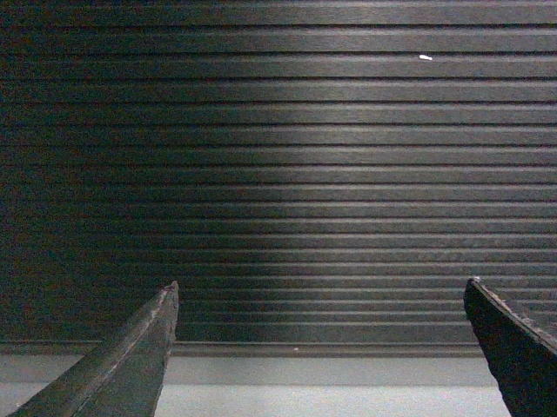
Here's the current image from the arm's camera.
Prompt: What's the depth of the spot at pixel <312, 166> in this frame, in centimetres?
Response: Approx. 38.0 centimetres.

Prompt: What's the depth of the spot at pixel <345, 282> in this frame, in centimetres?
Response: Approx. 45.8 centimetres.

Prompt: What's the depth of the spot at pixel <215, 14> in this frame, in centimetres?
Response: Approx. 31.1 centimetres.

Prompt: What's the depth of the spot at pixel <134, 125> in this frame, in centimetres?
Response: Approx. 35.0 centimetres.

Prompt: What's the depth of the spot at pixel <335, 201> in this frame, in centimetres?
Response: Approx. 40.5 centimetres.

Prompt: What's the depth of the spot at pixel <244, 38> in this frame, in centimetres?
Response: Approx. 31.8 centimetres.

